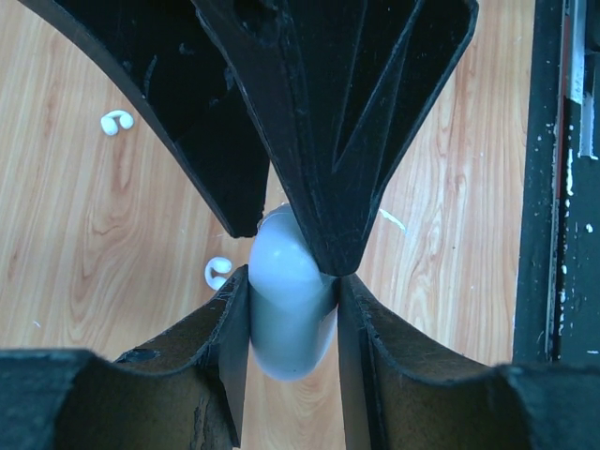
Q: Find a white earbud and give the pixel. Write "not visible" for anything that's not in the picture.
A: <218, 267>
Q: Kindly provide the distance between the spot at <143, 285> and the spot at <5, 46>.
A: Around 274 millimeters
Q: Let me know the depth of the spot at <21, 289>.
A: Around 356 millimeters
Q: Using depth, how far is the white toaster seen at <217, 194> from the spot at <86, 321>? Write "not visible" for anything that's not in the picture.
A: not visible
